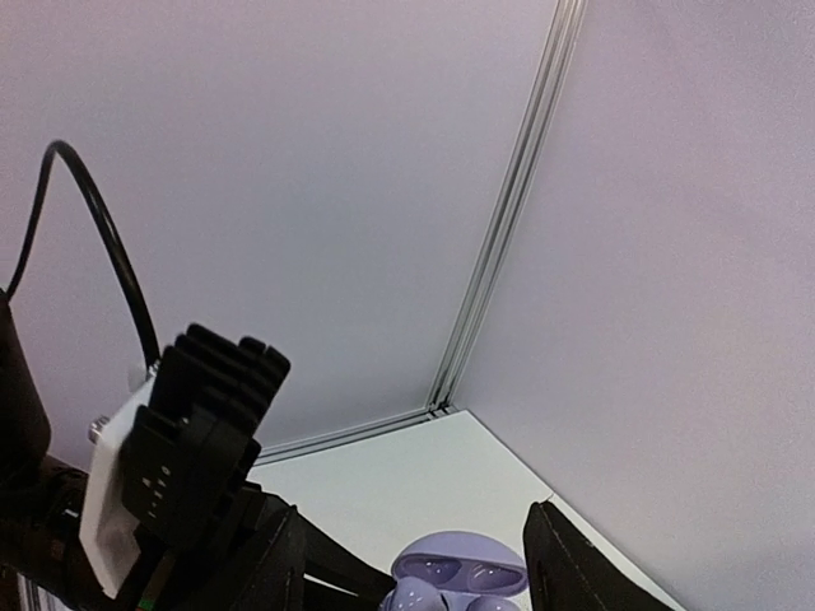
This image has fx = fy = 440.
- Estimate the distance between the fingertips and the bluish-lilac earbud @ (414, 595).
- That's about 50 mm.
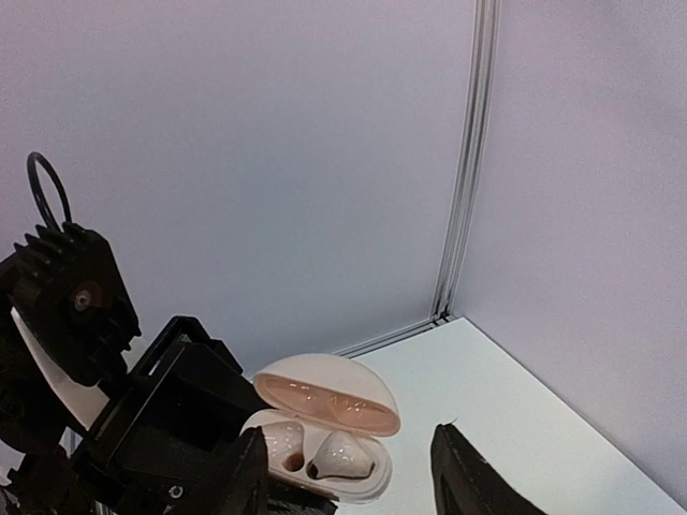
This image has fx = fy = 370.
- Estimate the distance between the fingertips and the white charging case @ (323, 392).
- That's about 18 mm.
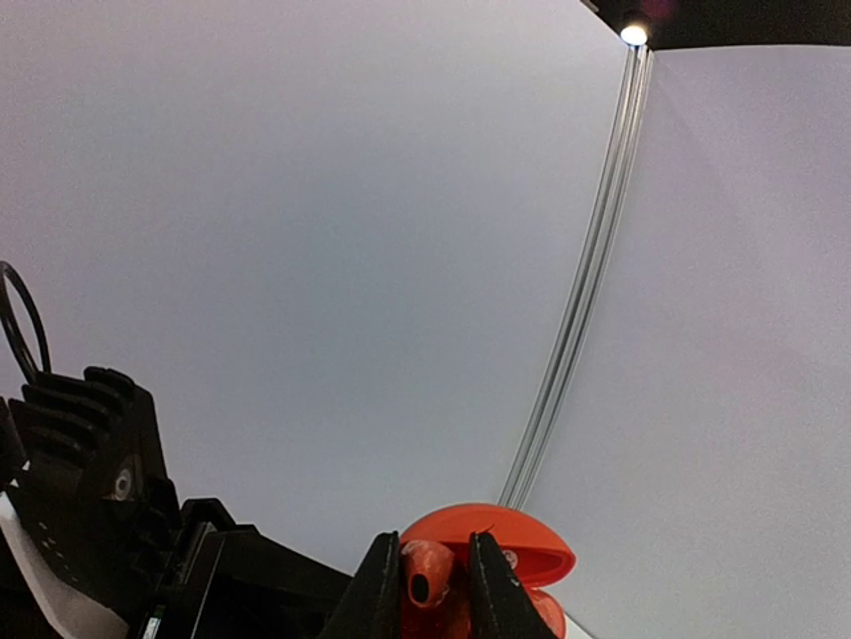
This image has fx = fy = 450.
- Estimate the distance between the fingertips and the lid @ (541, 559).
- That's about 33 mm.
